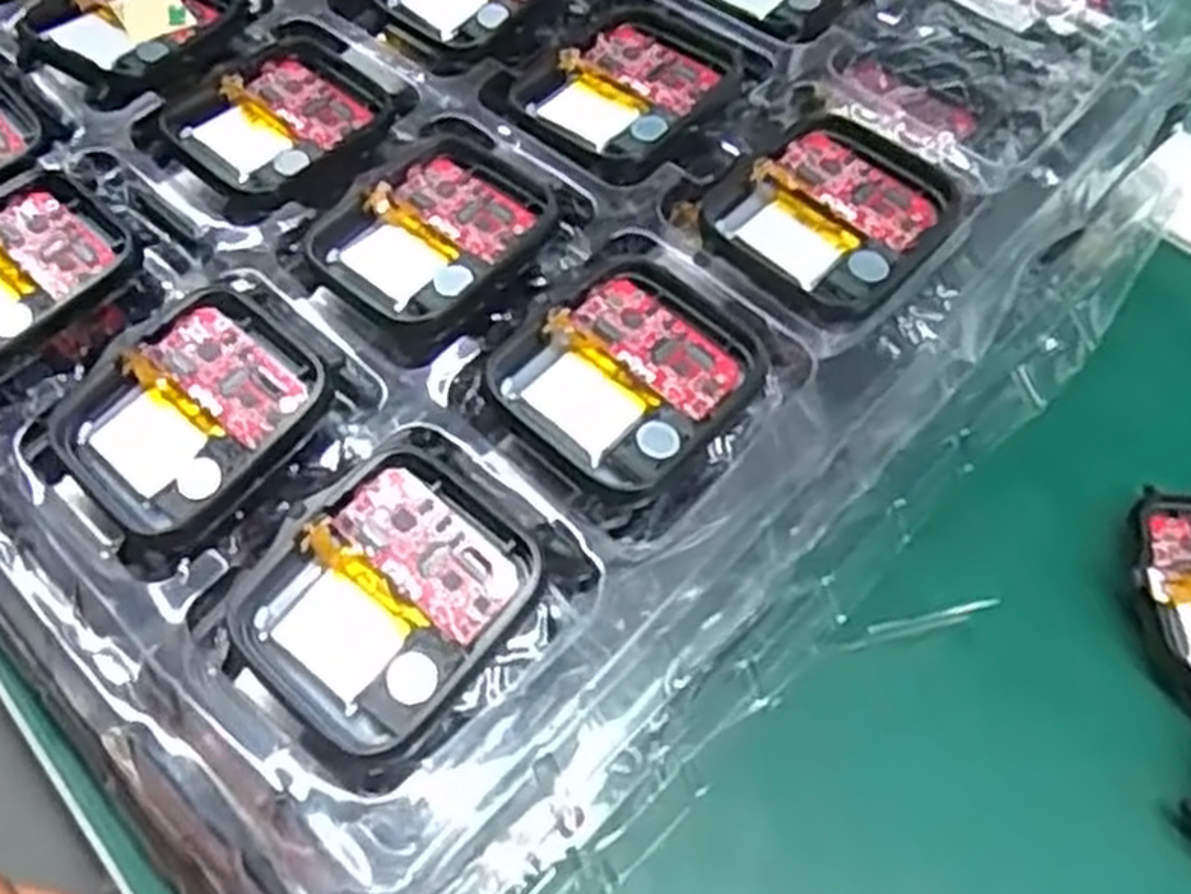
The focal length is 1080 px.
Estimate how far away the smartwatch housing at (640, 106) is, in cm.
23.2
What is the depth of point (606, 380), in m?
0.19
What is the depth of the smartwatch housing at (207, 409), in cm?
18.9
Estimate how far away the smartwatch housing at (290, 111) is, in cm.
23.4
